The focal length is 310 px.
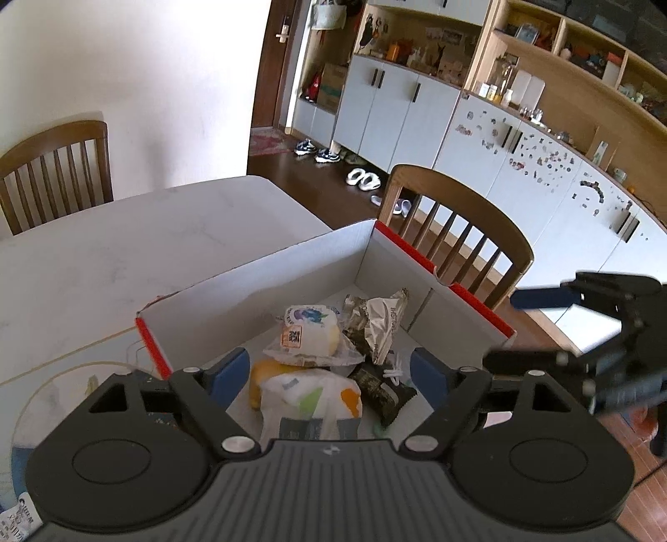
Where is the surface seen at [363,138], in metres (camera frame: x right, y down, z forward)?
(0.255, -1.090, 2.291)

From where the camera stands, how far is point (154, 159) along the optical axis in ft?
3.334

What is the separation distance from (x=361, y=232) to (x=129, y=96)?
1025 millimetres

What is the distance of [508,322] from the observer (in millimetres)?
1625

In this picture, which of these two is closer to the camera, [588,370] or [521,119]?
[588,370]

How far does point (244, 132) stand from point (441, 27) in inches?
71.50

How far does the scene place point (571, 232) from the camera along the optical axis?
4.367 ft

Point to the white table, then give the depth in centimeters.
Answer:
(125, 250), 38.6 centimeters

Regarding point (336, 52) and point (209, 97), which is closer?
point (209, 97)

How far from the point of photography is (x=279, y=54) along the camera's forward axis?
244.7cm

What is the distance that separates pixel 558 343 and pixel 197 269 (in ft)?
6.718

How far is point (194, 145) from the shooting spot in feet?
3.587

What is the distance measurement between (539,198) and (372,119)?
4.417ft

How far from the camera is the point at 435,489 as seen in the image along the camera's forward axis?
4.4 cm

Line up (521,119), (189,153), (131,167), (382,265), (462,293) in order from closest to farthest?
(462,293)
(382,265)
(131,167)
(189,153)
(521,119)

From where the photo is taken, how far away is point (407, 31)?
1.902 m

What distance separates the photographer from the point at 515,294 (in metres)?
0.214

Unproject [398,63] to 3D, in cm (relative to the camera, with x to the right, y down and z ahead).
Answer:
(52.8, -166.1, 198.0)
